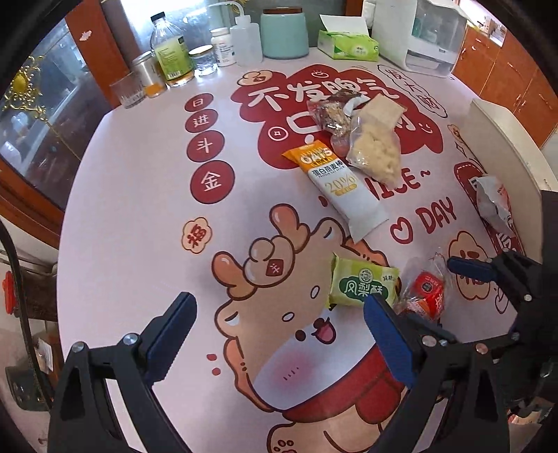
Estimate, in the real 3D scene, the distance from the dark snack bag near x=334, y=111 to the printed tablecloth near x=139, y=216. (Unit: cm) Reply in plain English.
~27.3cm

What's the depth of the dark snack bag near x=334, y=111 in this frame? (Unit: cm) Reply in plain English.
That's 22.5cm.

Does the camera see the green pineapple-cake pack near x=362, y=284 from a shorter distance than point x=193, y=250? (Y/N)
Y

From this vantage point, how far off is point x=253, y=216? (Unit: cm) Reply in plain English.
21.4cm from the camera.

What distance separates point x=193, y=379 from the camera? (Unit: cm) Reply in plain English.
15.5cm, roughly.

please estimate depth for point x=263, y=357
(Unit: cm) Reply in plain English.
Maybe 16.3cm.

Could you estimate how far the printed tablecloth near x=139, y=216 is from the camera? (Unit: cm) Reply in plain English.
Approximately 22.6cm.

Judge whether point x=402, y=192 lies more than 40cm away from the camera. (Y/N)
N

